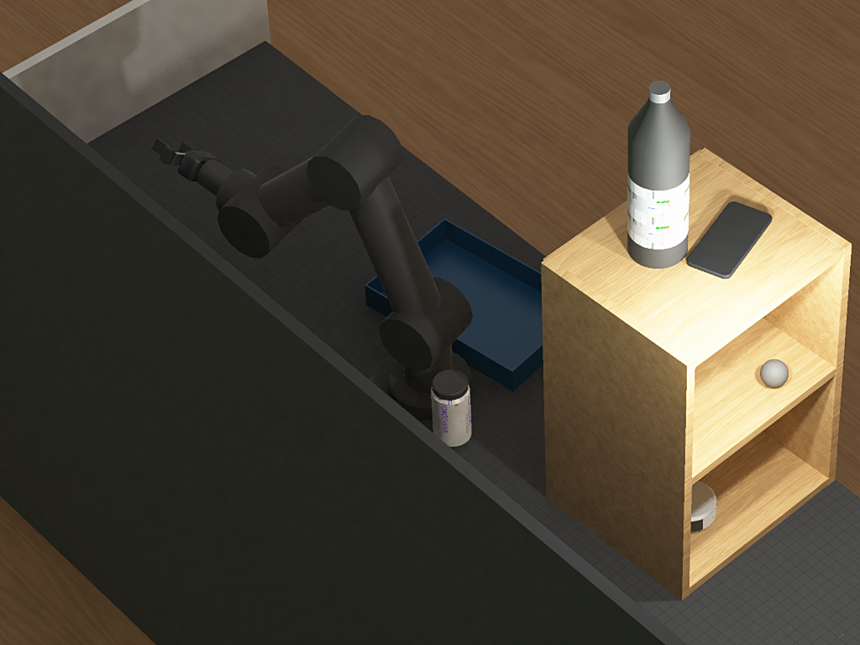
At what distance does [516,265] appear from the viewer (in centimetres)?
558.2

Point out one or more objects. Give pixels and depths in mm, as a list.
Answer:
- ball (774, 373): 5019 mm
- jar (451, 407): 5274 mm

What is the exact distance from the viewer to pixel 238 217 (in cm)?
529.3

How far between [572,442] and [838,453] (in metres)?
1.17

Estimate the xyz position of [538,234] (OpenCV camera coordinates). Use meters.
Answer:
(0.212, -0.171, 6.577)

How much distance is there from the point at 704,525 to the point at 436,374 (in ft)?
1.58

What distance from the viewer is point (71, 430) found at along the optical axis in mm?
5689

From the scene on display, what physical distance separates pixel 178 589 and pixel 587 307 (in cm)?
113.4

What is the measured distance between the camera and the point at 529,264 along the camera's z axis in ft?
18.47

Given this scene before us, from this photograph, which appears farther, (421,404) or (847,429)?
(847,429)

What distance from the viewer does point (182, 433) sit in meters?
5.30

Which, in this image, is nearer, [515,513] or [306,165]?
[515,513]

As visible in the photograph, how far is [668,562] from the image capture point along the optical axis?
508.0 cm

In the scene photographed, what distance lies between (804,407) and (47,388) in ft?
4.31

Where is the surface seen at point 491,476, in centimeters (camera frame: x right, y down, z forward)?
(9.7, 24.2, 530.2)

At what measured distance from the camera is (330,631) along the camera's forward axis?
5237mm

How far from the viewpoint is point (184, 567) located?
5.60m

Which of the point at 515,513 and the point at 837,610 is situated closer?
the point at 515,513
